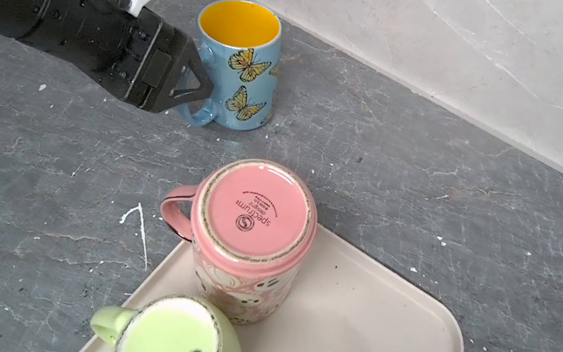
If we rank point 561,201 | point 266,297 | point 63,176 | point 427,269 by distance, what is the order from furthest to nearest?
1. point 561,201
2. point 63,176
3. point 427,269
4. point 266,297

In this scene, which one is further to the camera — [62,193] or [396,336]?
[62,193]

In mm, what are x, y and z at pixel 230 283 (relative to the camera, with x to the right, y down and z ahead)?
(-32, 66, 244)

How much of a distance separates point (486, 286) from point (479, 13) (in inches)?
12.91

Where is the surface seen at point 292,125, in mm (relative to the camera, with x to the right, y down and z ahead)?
(16, -60, 463)

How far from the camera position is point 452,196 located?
0.42 m

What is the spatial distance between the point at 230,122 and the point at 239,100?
0.113 ft

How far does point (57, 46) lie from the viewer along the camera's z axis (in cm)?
26.1

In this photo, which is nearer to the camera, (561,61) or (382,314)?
(382,314)

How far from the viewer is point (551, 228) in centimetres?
40.5

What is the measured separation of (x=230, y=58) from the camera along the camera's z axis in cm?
36.4

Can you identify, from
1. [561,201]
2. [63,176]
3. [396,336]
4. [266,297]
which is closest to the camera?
[266,297]

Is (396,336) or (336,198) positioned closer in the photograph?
(396,336)

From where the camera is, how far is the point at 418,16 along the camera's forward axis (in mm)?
493

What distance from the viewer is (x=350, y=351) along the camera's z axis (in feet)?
1.03

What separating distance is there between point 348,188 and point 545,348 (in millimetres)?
252

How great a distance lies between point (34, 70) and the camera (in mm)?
477

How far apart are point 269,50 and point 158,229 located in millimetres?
198

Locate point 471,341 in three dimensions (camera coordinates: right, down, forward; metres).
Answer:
(0.184, 0.150, 0.325)

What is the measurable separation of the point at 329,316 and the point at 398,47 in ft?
1.31

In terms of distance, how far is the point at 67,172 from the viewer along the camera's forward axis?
0.40 m

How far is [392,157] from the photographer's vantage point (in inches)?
17.63

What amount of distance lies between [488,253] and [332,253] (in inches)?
7.19
